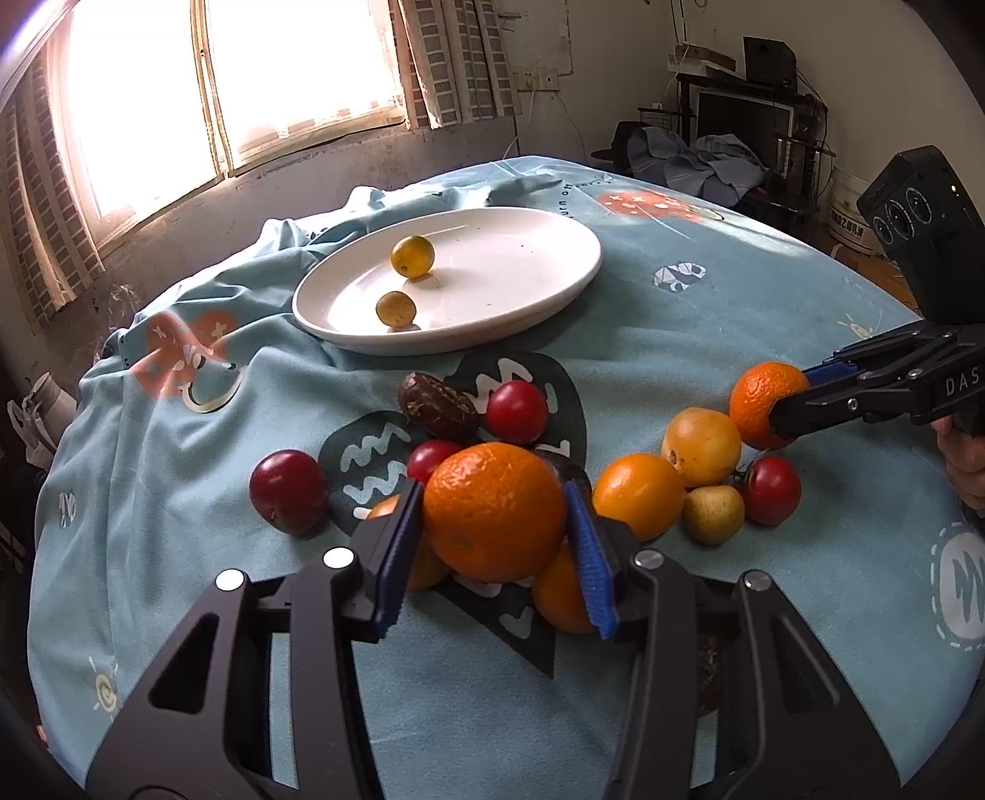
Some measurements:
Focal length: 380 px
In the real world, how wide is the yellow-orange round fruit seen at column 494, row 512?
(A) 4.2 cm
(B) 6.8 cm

A

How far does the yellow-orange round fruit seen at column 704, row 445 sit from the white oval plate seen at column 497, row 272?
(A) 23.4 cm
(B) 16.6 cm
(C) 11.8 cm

A

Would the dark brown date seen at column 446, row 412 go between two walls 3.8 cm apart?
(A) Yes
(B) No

A

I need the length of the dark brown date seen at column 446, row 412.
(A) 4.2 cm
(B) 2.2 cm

A

